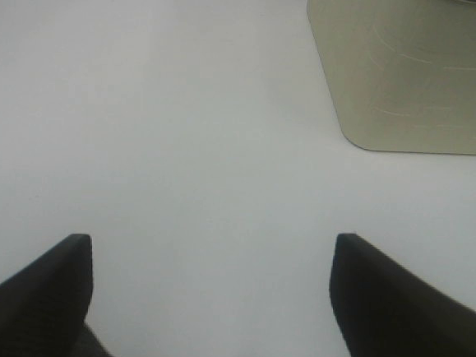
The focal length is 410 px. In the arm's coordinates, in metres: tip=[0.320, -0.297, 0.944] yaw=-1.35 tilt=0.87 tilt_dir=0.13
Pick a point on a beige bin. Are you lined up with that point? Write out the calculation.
Beige bin: pixel (398, 64)
Where the gripper would land, going straight down: (178, 336)
Error right in the image ≈ 0.189 m
Error up in the image ≈ 0.219 m
Image right, in the arm's axes = (cos(yaw), sin(yaw)) = (cos(-1.35), sin(-1.35)) = (0.219, -0.976)
Image up, in the arm's axes = (-sin(yaw), cos(yaw)) = (0.976, 0.219)
Move = error right × image right + error up × image up = 0.189 × (0.219, -0.976) + 0.219 × (0.976, 0.219) = (0.255, -0.137) m
New position = tip + move = (0.320, -0.297) + (0.255, -0.137) = (0.575, -0.434) m
Length of the move = √(0.255² + (-0.137)²) = 0.289 m
Lined up (within 0.02 m)? 0.289 ≥ 0.02, so no
